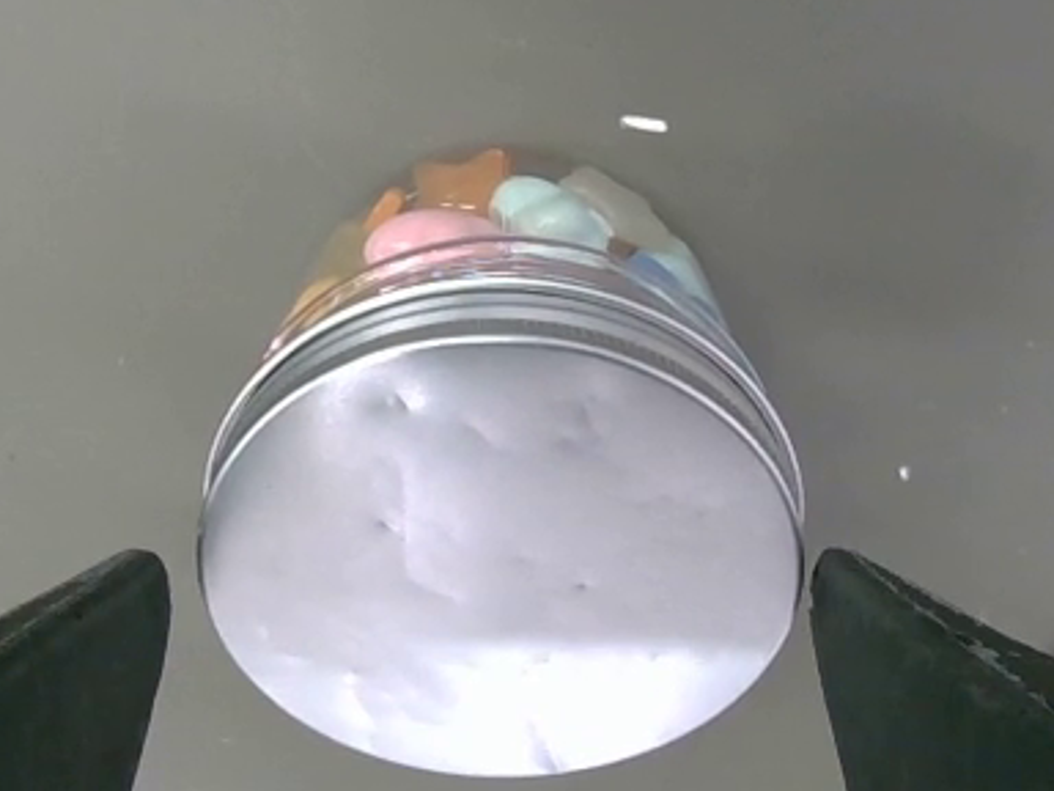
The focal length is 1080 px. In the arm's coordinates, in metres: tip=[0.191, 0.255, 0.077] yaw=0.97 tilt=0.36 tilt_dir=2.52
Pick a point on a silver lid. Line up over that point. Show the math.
Silver lid: at (503, 556)
Spot straight below the gripper: (488, 572)
Error right in the picture ≈ 0.002 m
Error up in the picture ≈ 0.005 m
Picture right, in the arm's axes = (cos(yaw), sin(yaw)) = (cos(0.97), sin(0.97)) = (0.565, 0.825)
Picture up, in the arm's axes = (-sin(yaw), cos(yaw)) = (-0.825, 0.565)
Move = error right × picture right + error up × picture up = 0.002 × (0.565, 0.825) + 0.005 × (-0.825, 0.565) = (-0.003, 0.004) m
New position = tip + move = (0.191, 0.255) + (-0.003, 0.004) = (0.188, 0.259) m
Distance to move = √((-0.003)² + 0.004²) = 0.005 m
Lined up before the move (within 0.02 m)? 0.005 < 0.02, so yes
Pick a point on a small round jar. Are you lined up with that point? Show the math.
Small round jar: at (544, 256)
Spot straight below the gripper: (488, 572)
Error right in the picture ≈ 0.008 m
Error up in the picture ≈ 0.037 m
Picture right, in the arm's axes = (cos(yaw), sin(yaw)) = (cos(0.97), sin(0.97)) = (0.565, 0.825)
Picture up, in the arm's axes = (-sin(yaw), cos(yaw)) = (-0.825, 0.565)
Move = error right × picture right + error up × picture up = 0.008 × (0.565, 0.825) + 0.037 × (-0.825, 0.565) = (-0.026, 0.028) m
New position = tip + move = (0.191, 0.255) + (-0.026, 0.028) = (0.165, 0.283) m
Distance to move = √((-0.026)² + 0.028²) = 0.038 m
Lined up (within 0.02 m)? 0.038 ≥ 0.02, so no
